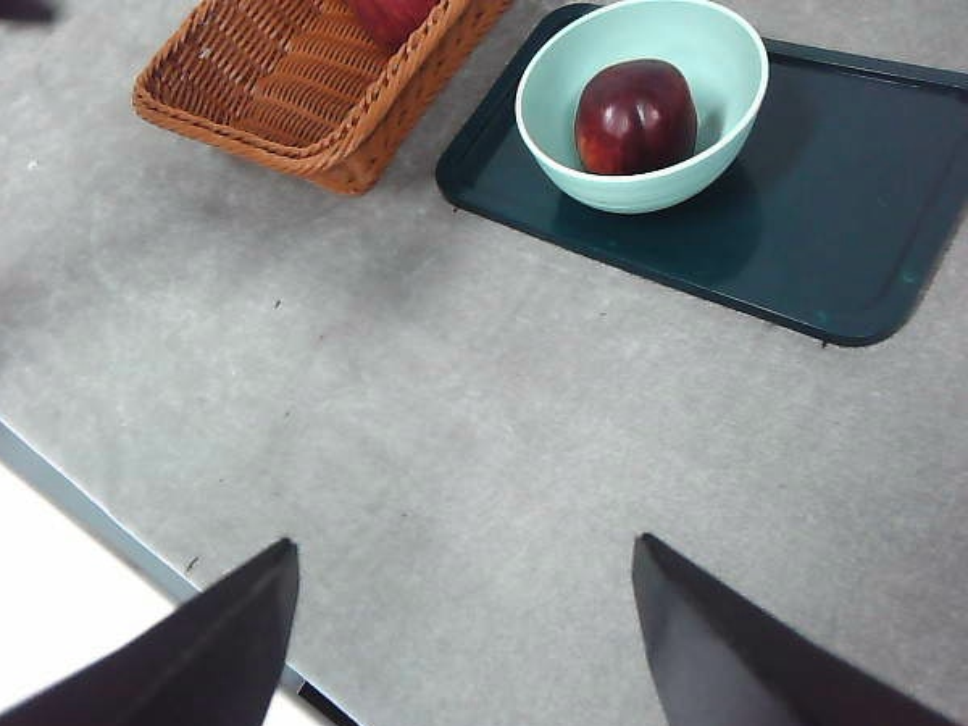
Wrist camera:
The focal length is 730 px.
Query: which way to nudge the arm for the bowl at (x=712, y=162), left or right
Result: right
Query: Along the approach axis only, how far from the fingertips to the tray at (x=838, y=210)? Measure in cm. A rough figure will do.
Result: roughly 26 centimetres
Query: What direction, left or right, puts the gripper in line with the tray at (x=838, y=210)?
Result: right
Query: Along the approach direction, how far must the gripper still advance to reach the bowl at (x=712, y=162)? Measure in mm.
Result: roughly 243 millimetres
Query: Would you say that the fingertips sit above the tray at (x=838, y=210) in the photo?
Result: no
